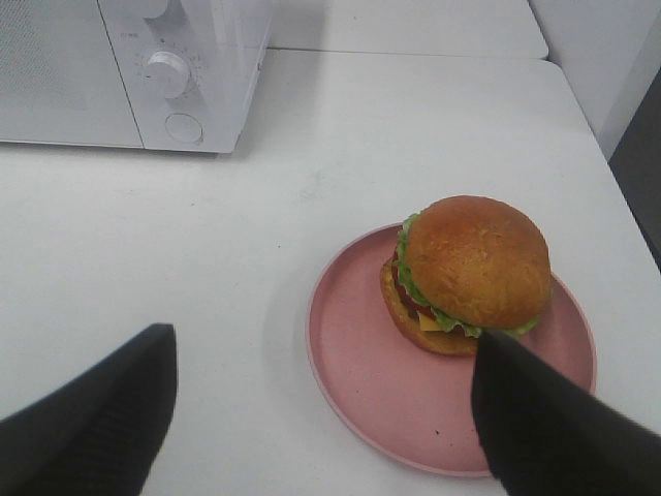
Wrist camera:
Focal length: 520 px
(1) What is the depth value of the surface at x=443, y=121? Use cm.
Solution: Approximately 58.7 cm.
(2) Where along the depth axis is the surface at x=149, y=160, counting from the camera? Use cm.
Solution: Approximately 54.1 cm.
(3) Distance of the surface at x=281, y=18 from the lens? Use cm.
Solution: Approximately 74.9 cm.
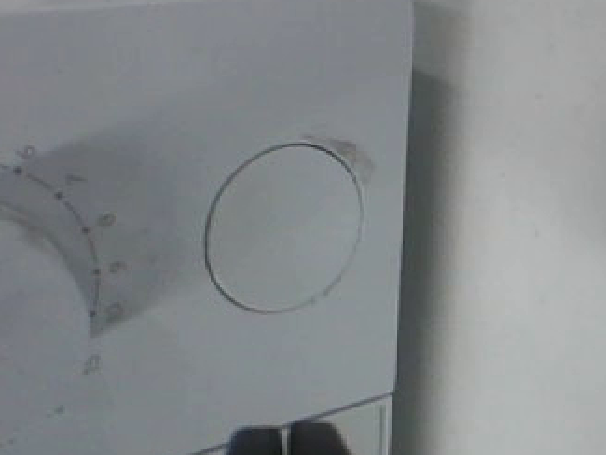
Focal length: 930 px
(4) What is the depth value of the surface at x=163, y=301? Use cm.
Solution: Approximately 17.3 cm.
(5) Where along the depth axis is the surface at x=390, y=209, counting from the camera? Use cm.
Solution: Approximately 19.2 cm.
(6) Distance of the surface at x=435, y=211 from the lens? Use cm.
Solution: Approximately 21.2 cm.
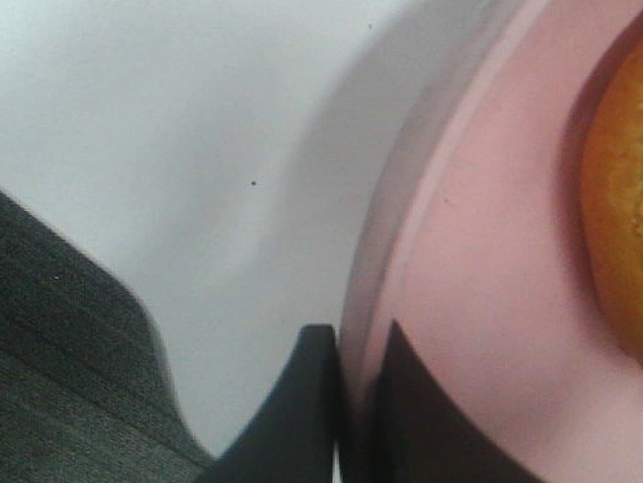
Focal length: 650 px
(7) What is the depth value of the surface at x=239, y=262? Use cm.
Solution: Approximately 19.2 cm.
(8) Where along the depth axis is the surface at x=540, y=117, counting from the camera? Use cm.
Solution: Approximately 12.1 cm.
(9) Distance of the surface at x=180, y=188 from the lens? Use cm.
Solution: Approximately 17.7 cm.
